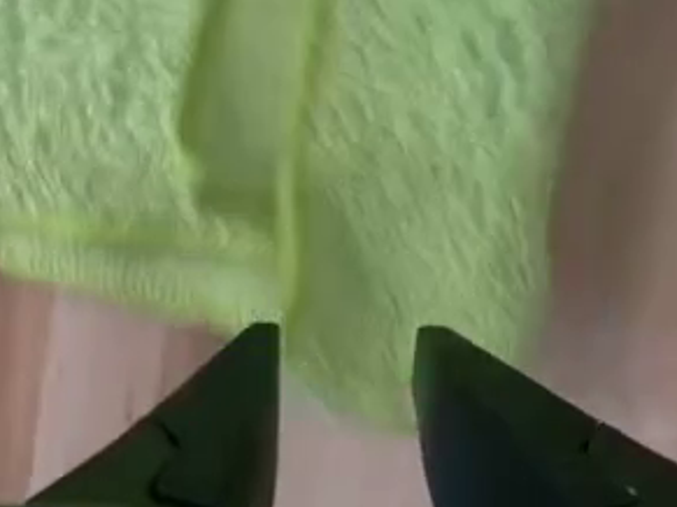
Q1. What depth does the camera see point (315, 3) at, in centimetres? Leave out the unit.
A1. 13.4

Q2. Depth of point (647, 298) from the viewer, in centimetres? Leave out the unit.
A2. 14.2

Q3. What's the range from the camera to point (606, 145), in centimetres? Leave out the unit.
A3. 13.7

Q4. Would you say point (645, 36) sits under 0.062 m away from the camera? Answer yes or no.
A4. no

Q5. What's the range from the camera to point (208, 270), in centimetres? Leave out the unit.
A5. 14.7

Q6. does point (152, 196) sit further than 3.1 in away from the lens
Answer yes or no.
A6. yes

